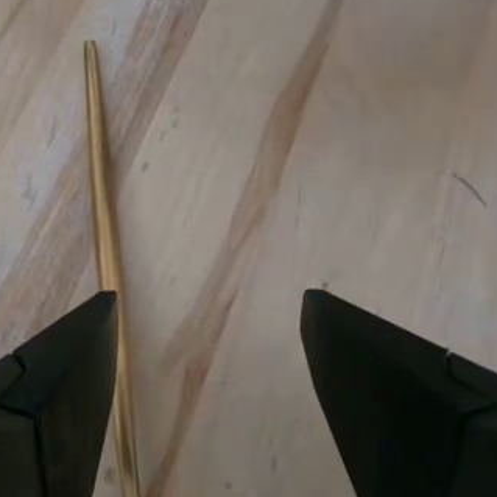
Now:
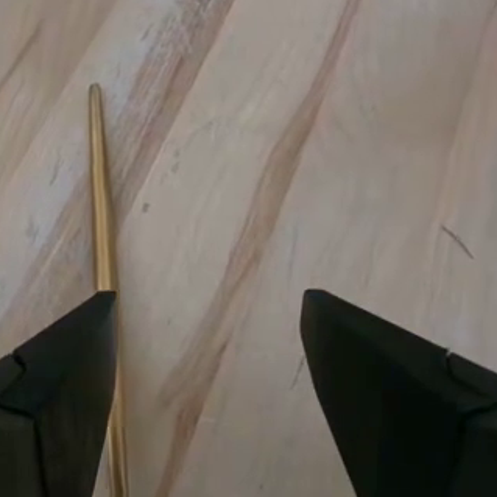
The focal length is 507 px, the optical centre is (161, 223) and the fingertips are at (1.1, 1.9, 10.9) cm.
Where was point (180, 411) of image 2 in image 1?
[187, 369]
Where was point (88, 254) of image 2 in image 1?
[88, 216]
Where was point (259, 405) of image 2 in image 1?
[266, 362]
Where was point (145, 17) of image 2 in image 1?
out of view
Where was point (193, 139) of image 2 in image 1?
[193, 94]
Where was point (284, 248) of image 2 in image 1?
[289, 204]
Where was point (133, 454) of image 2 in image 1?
[141, 413]
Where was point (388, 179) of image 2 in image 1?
[397, 130]
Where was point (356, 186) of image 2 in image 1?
[363, 136]
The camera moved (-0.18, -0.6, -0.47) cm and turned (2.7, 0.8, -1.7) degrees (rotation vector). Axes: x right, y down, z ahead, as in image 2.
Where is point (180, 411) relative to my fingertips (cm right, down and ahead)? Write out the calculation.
Match in image 1: (187, 369)
Lens distortion: small, but the point shifts too little to triangulate reliably
Depth by eye ≈ 15.3 cm
Right of the camera = (x − centre x) × depth ÷ focal length = (180 − 161) × 15.3 ÷ 507 = 0.6 cm
Down from the camera = (y − centre y) × depth ÷ focal length = (411 − 223) × 15.3 ÷ 507 = 5.7 cm
From the fingertips = (right, down, depth) − fingertips = (0.6, 5.7, 15.3) − (1.1, 1.9, 10.9) = (-0.5, 3.8, 4.4) cm
Between the fingers? no
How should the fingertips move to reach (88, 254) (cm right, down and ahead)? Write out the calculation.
Match in image 1: (88, 216)
Lens distortion: small, but the point shifts too little to triangulate reliably
Depth by eye ≈ 17.2 cm
Right of the camera = (x − centre x) × depth ÷ focal length = (88 − 161) × 17.2 ÷ 507 = -2.5 cm
Down from the camera = (y − centre y) × depth ÷ focal length = (254 − 223) × 17.2 ÷ 507 = 1.1 cm
From the fingertips = (right, down, depth) − fingertips = (-2.5, 1.1, 17.2) − (1.1, 1.9, 10.9) = (-3.6, -0.8, 6.3) cm
Between the fingers? no
